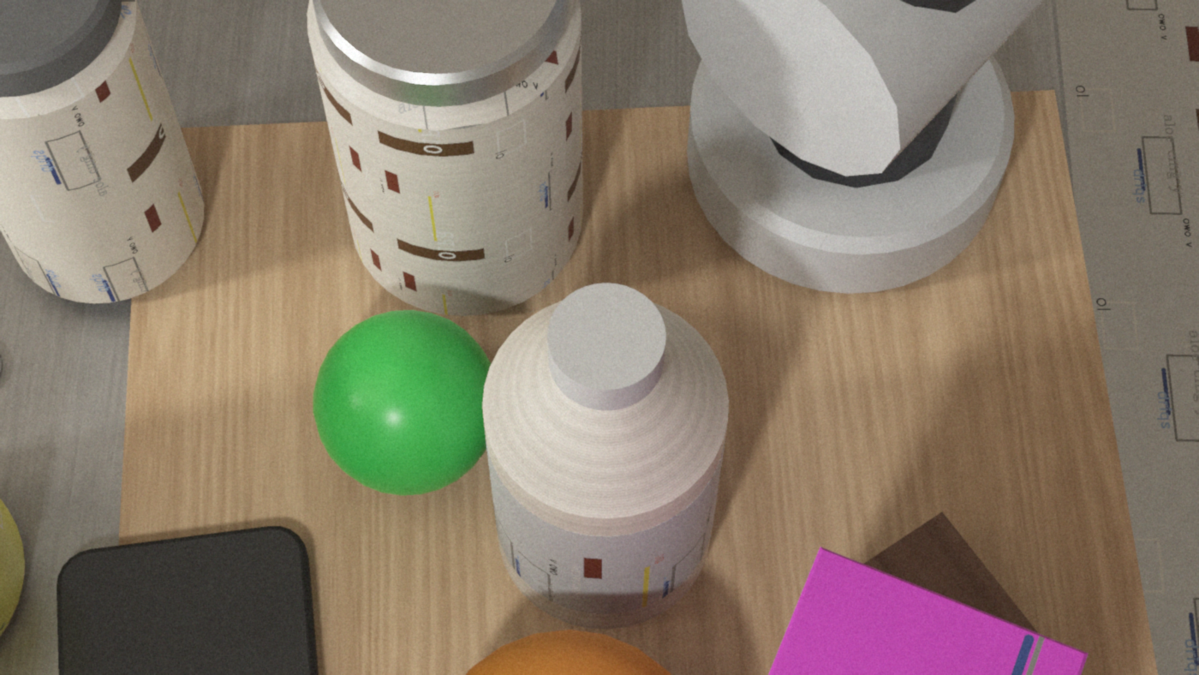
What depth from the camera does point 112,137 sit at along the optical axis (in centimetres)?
59.2

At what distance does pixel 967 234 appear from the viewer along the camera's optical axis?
667 mm

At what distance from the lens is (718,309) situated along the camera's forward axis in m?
0.672

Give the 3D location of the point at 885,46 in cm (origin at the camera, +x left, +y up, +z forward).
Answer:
(-7.8, 7.9, 55.5)

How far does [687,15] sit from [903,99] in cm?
7.8

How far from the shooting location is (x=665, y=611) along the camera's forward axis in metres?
0.627

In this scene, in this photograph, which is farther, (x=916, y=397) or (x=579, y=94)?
(x=916, y=397)

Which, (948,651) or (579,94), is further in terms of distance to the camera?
(579,94)

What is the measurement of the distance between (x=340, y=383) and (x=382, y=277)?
0.216 feet

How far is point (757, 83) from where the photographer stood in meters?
0.606

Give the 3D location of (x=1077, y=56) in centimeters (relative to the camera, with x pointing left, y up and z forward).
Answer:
(-42.1, 24.8, 180.3)

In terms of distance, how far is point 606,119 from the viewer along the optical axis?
704 mm

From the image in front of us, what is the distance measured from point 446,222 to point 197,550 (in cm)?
12.7

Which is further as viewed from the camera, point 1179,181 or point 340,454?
point 1179,181

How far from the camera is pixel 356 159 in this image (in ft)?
1.959

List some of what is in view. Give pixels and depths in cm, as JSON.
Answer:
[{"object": "bottle", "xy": [605, 456], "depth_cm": 53.1}]

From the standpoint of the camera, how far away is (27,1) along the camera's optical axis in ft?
1.831
